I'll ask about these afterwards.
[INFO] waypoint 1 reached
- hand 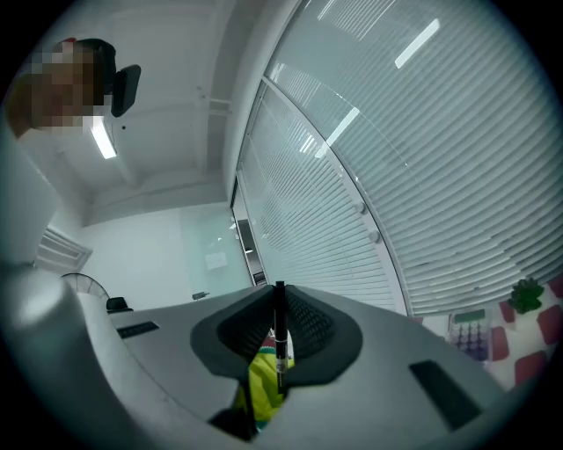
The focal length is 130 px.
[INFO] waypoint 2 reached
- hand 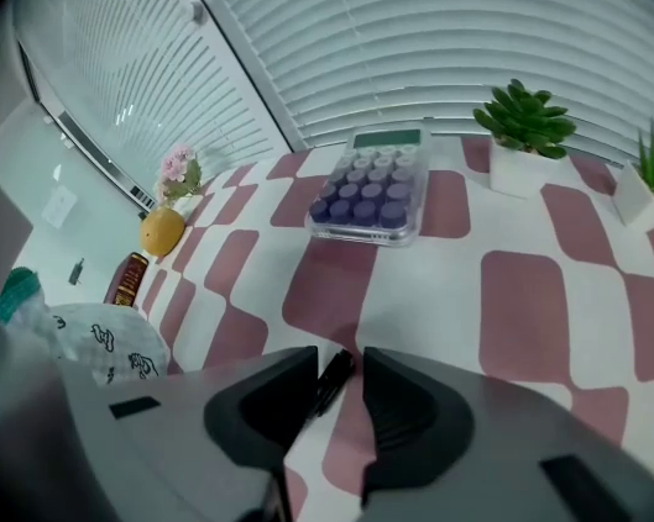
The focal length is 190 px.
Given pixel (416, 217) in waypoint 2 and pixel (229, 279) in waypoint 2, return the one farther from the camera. Looking at pixel (416, 217) in waypoint 2 and pixel (229, 279) in waypoint 2, the one further back is pixel (229, 279) in waypoint 2.
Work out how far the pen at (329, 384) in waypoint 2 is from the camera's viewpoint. The range from the camera to the pen at (329, 384) in waypoint 2 is 9 cm.
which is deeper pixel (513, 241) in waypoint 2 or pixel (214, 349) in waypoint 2 For pixel (513, 241) in waypoint 2 versus pixel (214, 349) in waypoint 2, the deeper object is pixel (214, 349) in waypoint 2.
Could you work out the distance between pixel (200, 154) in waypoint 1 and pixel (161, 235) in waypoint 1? As the crow flies, pixel (200, 154) in waypoint 1 to pixel (161, 235) in waypoint 1 is 152 cm.
